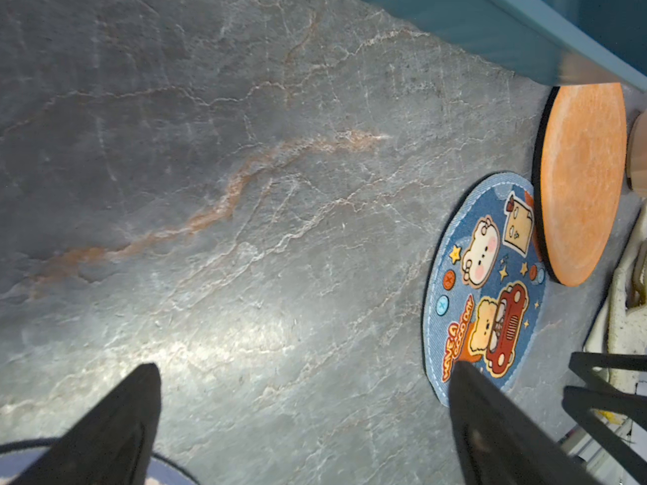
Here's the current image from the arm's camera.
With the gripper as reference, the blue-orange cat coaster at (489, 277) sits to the right.
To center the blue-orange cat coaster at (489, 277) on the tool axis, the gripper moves 15.1cm to the right and 8.4cm down.
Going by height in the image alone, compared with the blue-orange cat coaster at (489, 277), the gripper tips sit lower.
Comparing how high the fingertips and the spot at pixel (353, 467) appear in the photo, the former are higher.
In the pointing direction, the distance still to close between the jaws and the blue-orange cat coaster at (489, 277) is 14.2cm.
